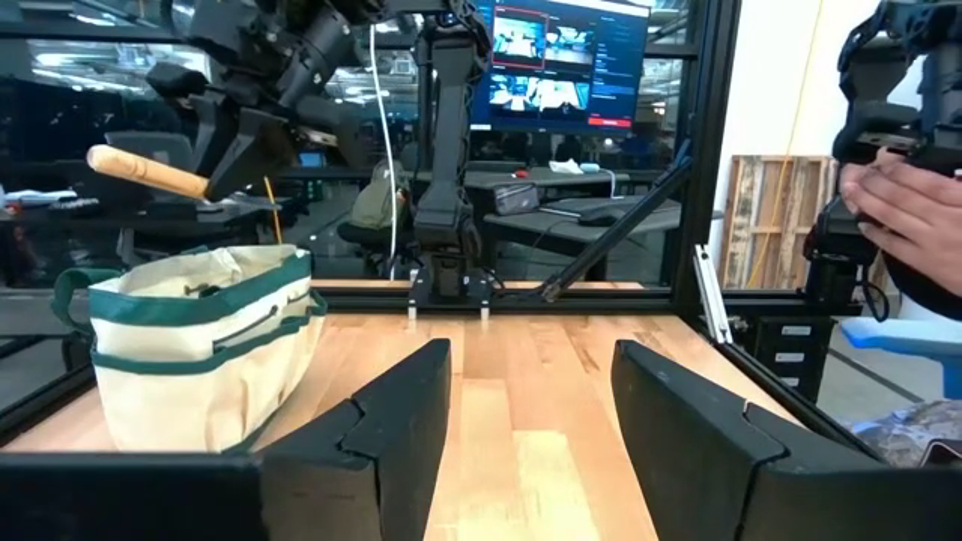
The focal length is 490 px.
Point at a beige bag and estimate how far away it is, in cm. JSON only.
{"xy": [208, 317], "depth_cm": 34.7}
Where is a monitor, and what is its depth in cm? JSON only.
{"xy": [562, 77], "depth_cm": 133.9}
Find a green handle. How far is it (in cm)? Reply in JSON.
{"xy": [75, 278], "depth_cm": 36.0}
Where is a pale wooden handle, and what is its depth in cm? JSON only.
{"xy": [111, 163], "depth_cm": 29.9}
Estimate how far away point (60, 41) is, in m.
3.243
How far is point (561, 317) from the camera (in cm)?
72.8
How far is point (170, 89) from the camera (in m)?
0.402
